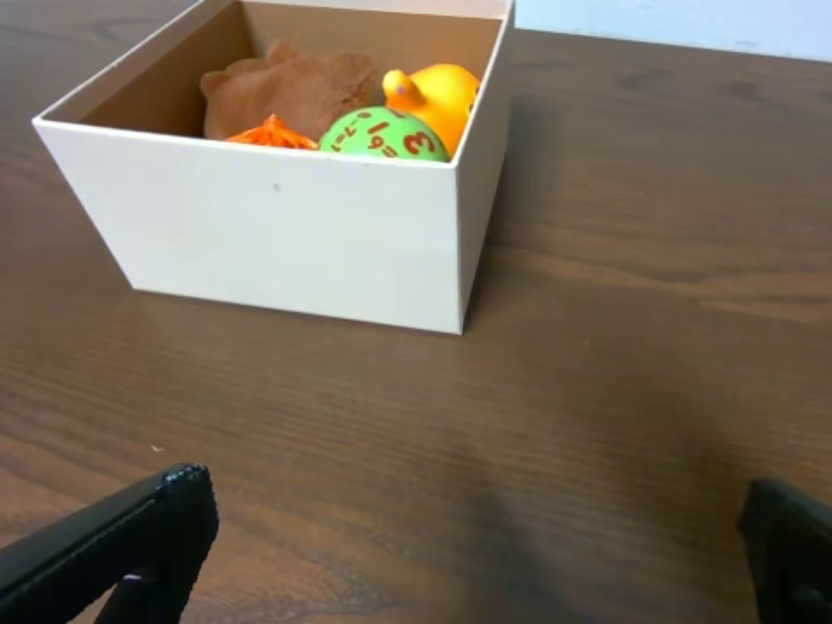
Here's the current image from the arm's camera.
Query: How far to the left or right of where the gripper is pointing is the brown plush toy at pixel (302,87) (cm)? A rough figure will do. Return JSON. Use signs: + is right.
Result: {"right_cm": -10}
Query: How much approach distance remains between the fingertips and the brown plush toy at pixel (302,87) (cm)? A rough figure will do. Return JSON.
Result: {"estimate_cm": 27}
